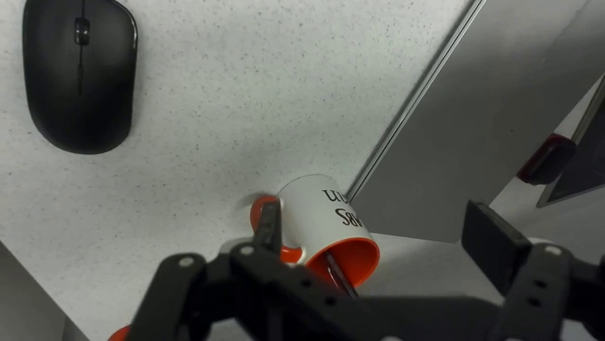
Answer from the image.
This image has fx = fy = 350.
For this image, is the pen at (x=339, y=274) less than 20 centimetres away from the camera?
No.

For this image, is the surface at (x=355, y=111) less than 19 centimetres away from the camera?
No.

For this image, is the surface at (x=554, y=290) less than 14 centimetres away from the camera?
Yes.

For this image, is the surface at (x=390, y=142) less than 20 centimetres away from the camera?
No.

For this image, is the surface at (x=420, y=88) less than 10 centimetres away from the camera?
No.

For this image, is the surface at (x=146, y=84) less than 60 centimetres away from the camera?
Yes.

